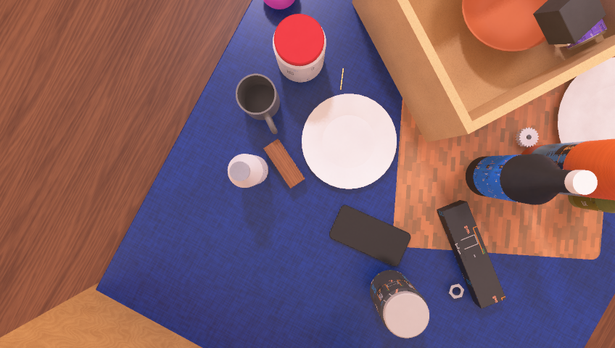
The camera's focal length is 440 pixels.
is the block at (283, 163) closer than 300mm to the camera
(yes/no)
Answer:
no
Which one is less deep in the scene, the nut at (458, 293) or the bottle at (526, 178)?
Answer:
bottle
Of the gear at (529, 139) and the spot at pixel (573, 0), which sits deeper in the scene?
Answer:
gear at (529, 139)
